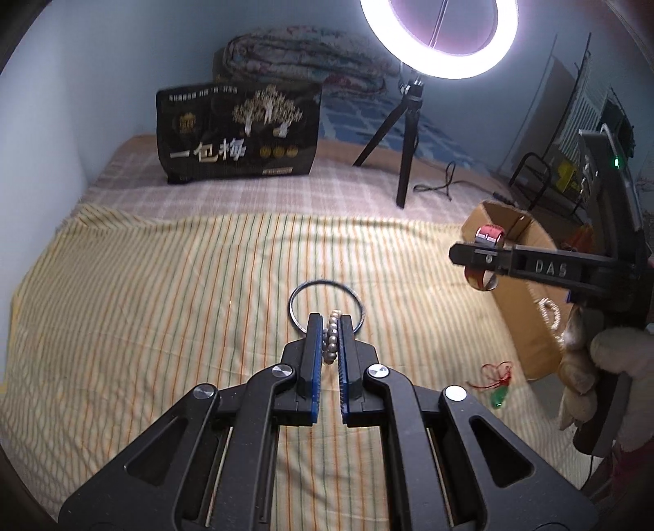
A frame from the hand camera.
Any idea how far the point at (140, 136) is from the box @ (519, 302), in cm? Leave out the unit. 72.8
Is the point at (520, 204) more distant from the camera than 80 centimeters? yes
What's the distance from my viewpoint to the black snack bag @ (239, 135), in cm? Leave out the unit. 30.9
